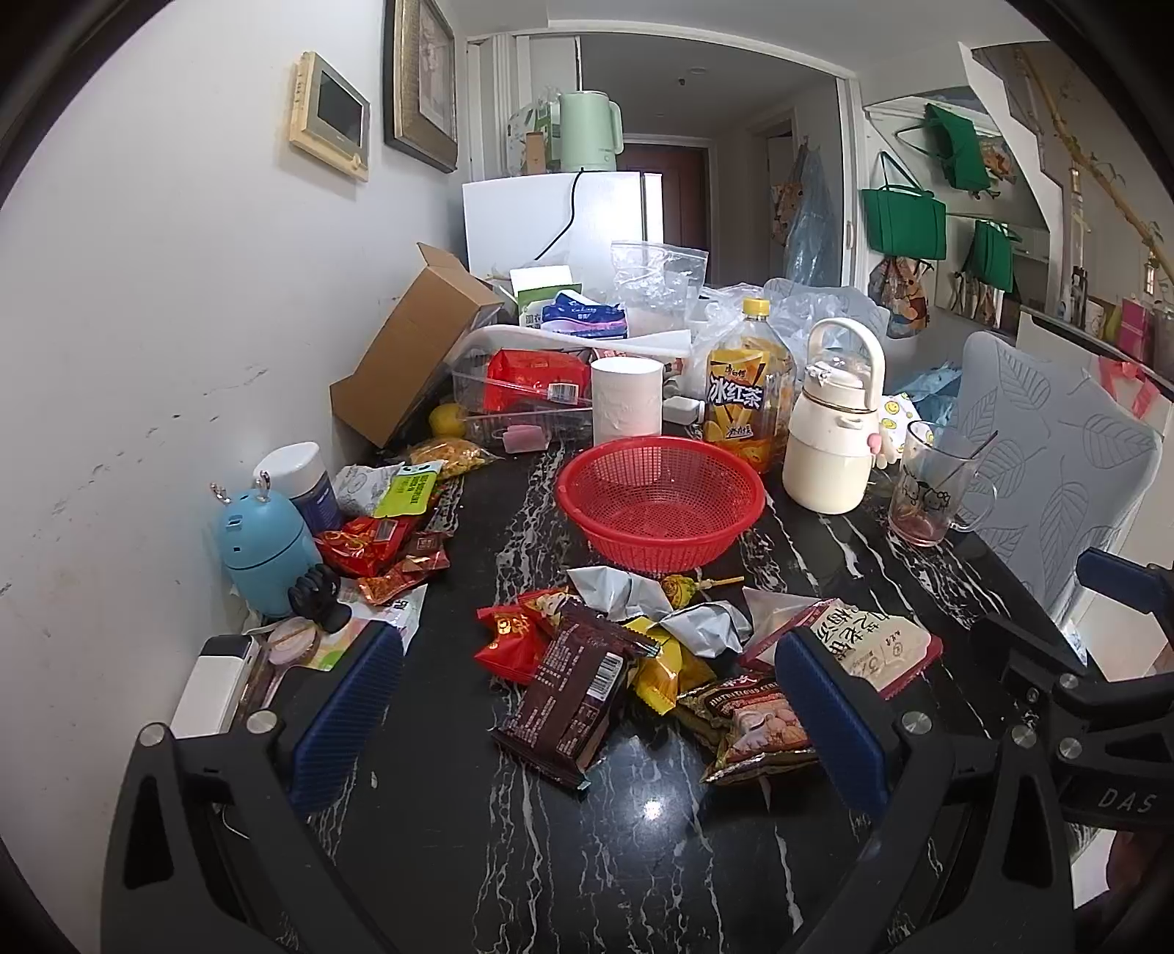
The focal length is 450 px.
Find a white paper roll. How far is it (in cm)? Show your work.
Pixel: (624, 400)
Endpoints: (592, 401), (662, 399)
Span in pixels = sqrt((662 - 592)^2 + (401 - 399)^2) = 70 px
True span: about 7.2 cm
Depth = focal length * true span / span in pixels = 450 * 7.2 / 70 = 46.3 cm
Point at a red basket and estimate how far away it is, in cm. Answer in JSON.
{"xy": [660, 502], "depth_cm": 45.7}
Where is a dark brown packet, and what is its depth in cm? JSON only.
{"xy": [571, 693], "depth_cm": 23.1}
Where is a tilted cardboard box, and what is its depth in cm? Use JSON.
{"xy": [414, 344], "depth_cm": 49.4}
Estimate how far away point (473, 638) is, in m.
0.315
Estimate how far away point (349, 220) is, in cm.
51.9
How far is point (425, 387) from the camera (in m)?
0.533
